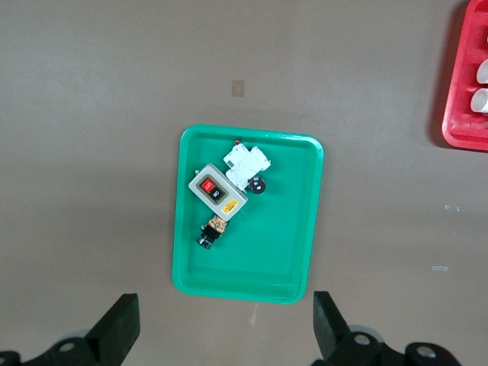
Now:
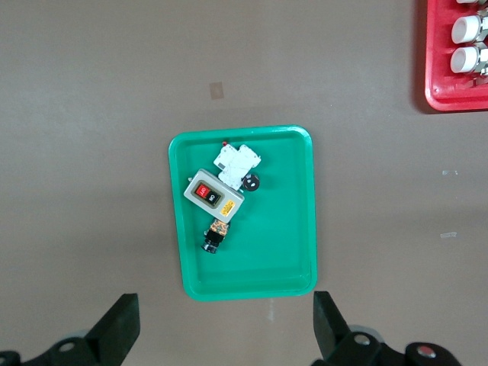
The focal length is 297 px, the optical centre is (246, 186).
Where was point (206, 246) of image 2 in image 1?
[201, 241]
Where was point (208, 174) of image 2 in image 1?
[216, 170]
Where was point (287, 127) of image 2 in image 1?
[301, 137]
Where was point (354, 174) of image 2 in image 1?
[359, 193]
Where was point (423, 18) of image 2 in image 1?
[452, 53]
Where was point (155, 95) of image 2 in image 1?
[176, 82]
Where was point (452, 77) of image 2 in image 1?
[470, 115]
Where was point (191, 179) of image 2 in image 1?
[198, 172]
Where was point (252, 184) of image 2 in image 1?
[258, 187]
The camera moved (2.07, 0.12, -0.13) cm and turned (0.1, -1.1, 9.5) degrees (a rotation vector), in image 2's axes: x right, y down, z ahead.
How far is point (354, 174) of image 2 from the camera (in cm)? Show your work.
In image 1: (359, 193)
Lens distortion: small
Without the rotation = (359, 193) rotated by (-0.1, 1.1, -9.5) degrees = (365, 174)
Disparity in x = 365 − 354 = 11 px
Pixels from centre = 365 − 246 = 119 px
Depth = (focal length × move right − pixels from centre × move ahead) / disparity = (297 × 2.07 − 119 × (-0.13)) / 11 = (614.79 − (-15.47)) / 11 = 630.26 / 11 = 57.3 cm
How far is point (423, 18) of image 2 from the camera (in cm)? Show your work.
In image 1: (452, 53)
Lens distortion: small
Without the rotation = (452, 53) rotated by (-0.1, 1.1, -9.5) degrees = (435, 19)
Disparity in x = 435 − 423 = 12 px
Pixels from centre = 435 − 246 = 189 px
Depth = (focal length × move right − pixels from centre × move ahead) / disparity = (297 × 2.07 − 189 × (-0.13)) / 12 = (614.79 − (-24.57)) / 12 = 639.36 / 12 = 53.3 cm
